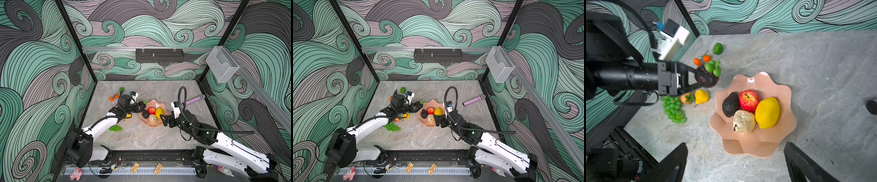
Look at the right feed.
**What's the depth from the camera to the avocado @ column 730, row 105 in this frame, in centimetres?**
31.4

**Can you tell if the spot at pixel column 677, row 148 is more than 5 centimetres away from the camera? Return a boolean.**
true

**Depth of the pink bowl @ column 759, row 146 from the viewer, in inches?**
10.4

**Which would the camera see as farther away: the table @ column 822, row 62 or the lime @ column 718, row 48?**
lime

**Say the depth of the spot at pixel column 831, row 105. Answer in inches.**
11.9

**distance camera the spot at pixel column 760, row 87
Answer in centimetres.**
36.8

